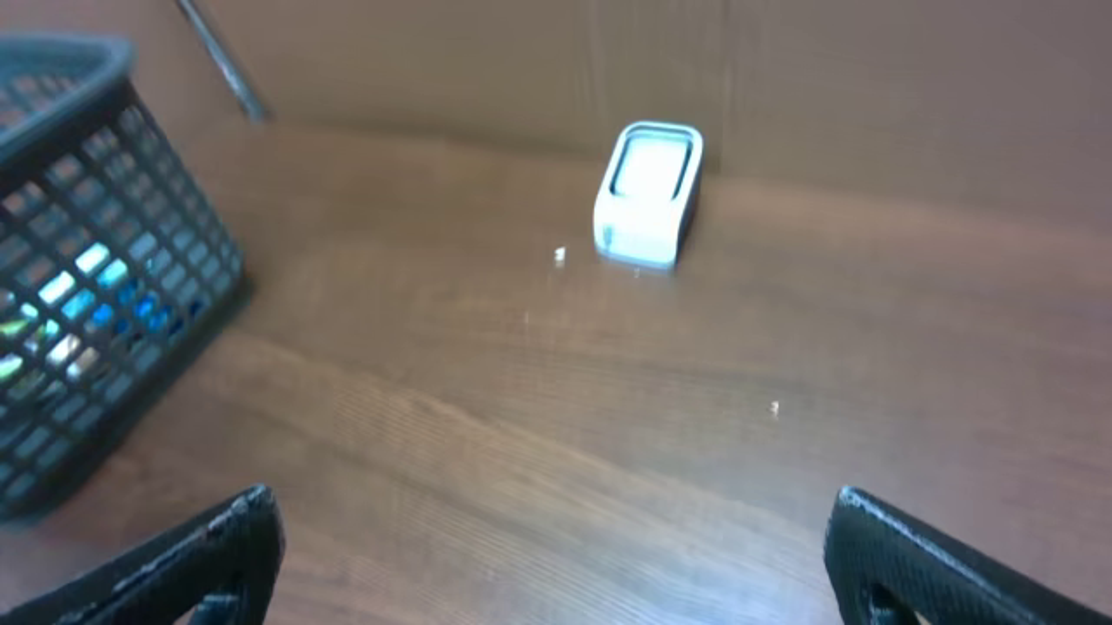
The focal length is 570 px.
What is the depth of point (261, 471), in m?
0.523
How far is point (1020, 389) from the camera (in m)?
0.437
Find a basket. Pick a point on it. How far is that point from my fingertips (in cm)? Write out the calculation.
Where the fingertips would meet: at (549, 516), depth: about 9.5 cm
Basket: at (122, 263), depth: about 51.9 cm
Forward = object depth - fingertip depth = 51.9 - 9.5 = 42.4 cm
Right of the fingertips: about -39.8 cm
Down from the fingertips: about -7.9 cm
Distance = sqrt(forward^2 + right^2 + down^2) = sqrt(42.4^2 + (-39.8)^2 + (-7.9)^2) = 58.7 cm
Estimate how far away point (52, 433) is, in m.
0.510
